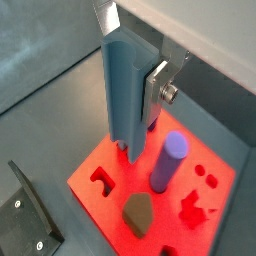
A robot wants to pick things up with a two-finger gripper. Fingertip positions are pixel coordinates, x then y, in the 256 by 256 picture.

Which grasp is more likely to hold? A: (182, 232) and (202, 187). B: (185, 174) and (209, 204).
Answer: A

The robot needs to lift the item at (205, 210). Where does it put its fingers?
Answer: [[194, 187], [198, 235]]

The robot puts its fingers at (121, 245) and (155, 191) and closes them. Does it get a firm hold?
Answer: No

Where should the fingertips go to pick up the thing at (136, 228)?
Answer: [[121, 198], [155, 230]]

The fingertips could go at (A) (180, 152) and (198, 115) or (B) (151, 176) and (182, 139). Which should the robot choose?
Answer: B

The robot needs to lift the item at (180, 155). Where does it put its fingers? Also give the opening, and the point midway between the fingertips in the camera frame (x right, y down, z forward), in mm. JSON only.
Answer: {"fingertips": [[153, 144], [186, 173]], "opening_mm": 55, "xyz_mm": [66, 34, 231]}

